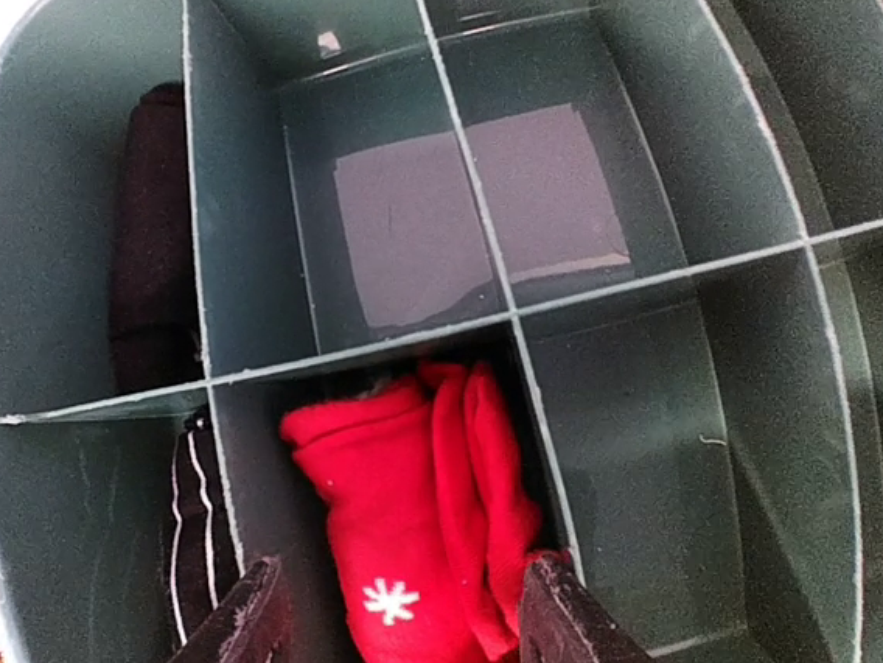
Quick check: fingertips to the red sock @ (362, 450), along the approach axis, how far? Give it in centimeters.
3.1
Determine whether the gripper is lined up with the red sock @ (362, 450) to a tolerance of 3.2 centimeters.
Yes.
